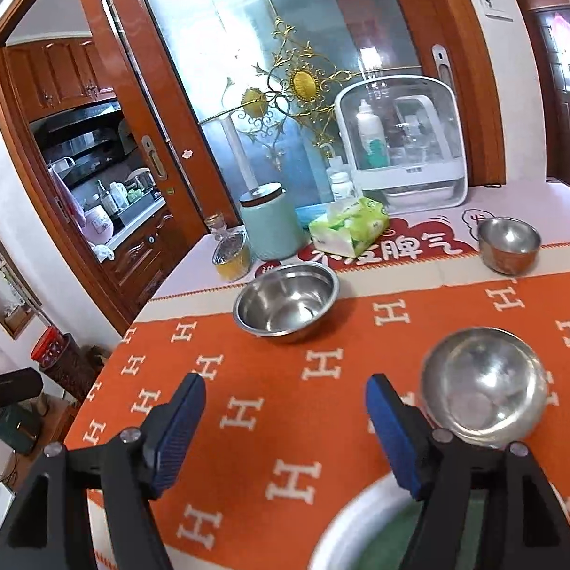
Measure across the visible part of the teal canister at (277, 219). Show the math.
Physical size ≈ 10.3 cm
Endpoints: (247, 233), (295, 212)
Apparent size = √((295 - 247)² + (233 - 212)²) = 52 px
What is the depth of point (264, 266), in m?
0.583
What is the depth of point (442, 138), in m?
0.444
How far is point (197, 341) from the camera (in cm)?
46.0
